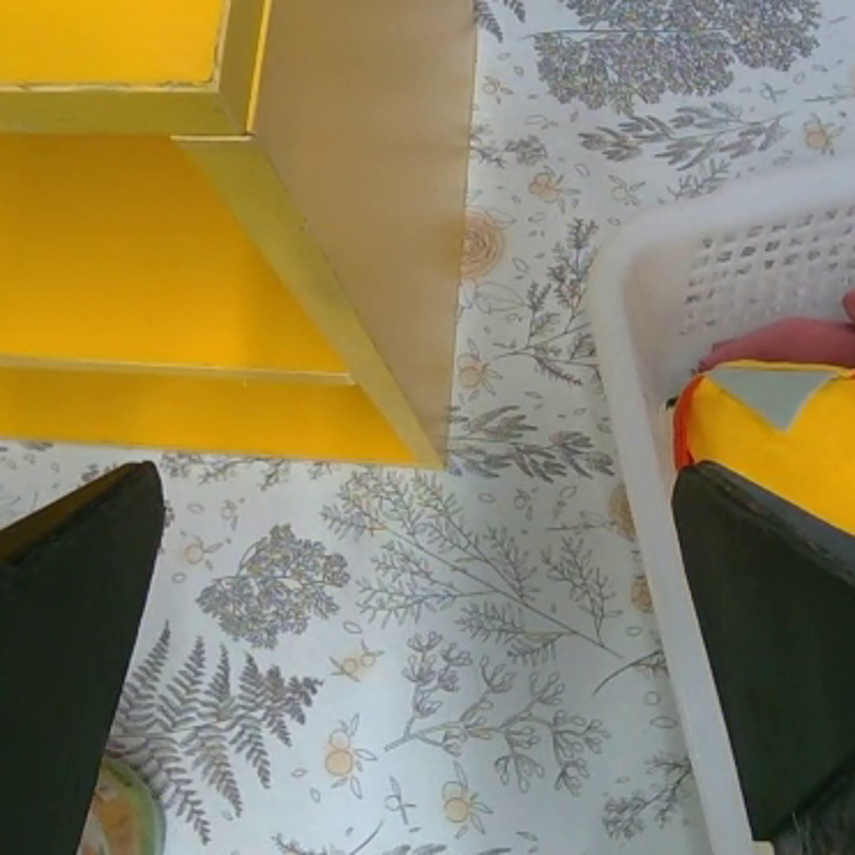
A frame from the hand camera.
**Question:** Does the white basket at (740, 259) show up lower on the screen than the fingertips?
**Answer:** No.

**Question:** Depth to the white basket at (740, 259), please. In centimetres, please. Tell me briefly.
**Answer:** Close to 38.5 centimeters.

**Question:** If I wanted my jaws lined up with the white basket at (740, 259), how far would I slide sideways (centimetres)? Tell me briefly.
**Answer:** Approximately 13.6 centimeters right.

